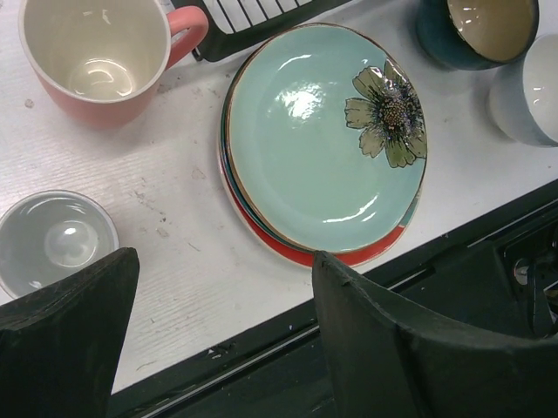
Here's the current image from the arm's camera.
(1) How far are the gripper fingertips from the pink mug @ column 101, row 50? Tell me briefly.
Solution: I'd put it at 0.226 m.
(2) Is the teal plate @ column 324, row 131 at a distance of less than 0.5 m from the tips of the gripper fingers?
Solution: Yes.
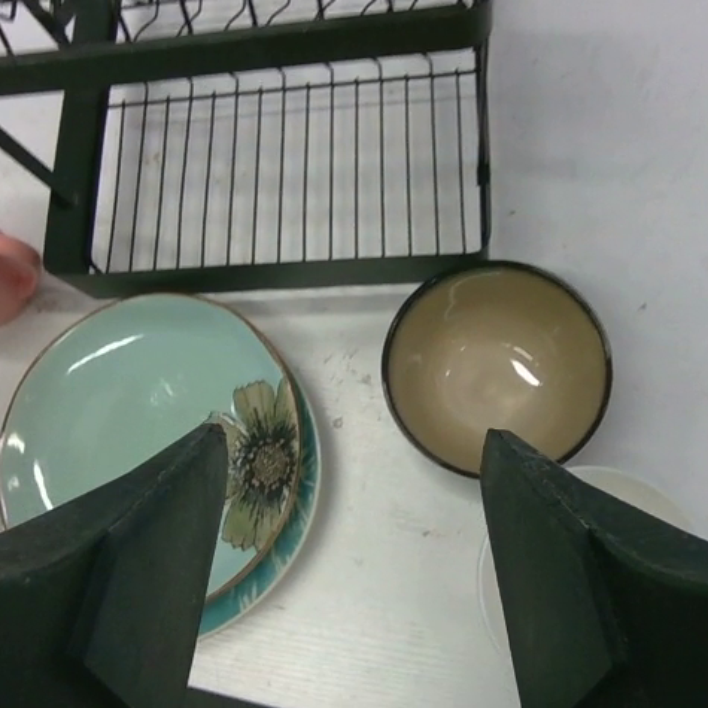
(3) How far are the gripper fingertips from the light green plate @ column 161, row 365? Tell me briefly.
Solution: I'd put it at 0.307 m.
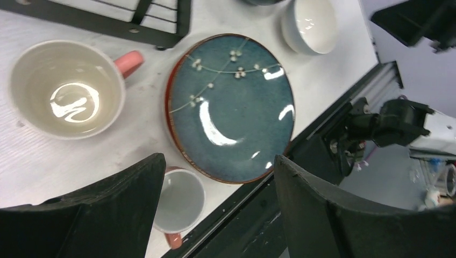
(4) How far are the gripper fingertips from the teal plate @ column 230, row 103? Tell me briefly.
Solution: I'd put it at 0.206 m.
